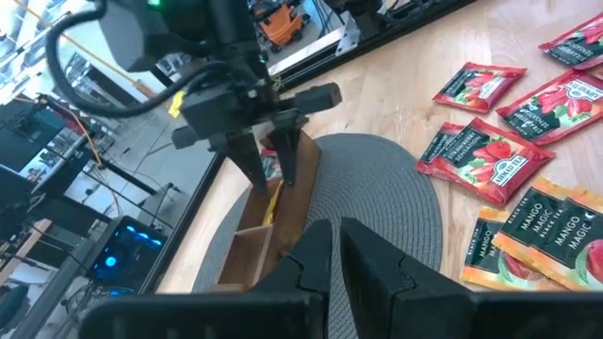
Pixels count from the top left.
> Would you say the spot at (379,245) lies more than 13 centimetres from where the camera is? Yes or no?
No.
> Say the depth of the spot at (183,35). Answer in cm. Round it.
24
> What's the straight distance from the spot at (21,245) over to the spot at (379,245) in cm? Round it.
291
> The spot at (21,245) — depth in cm? Round it.
213
> In the actual world, the spot at (537,25) is how far from the spot at (447,121) in cm? Round it.
15
> Need depth of the spot at (406,219) from the camera. Answer in cm. Round it.
31
> Which is the more distant of the spot at (537,25) and the spot at (296,98)?
spot at (537,25)
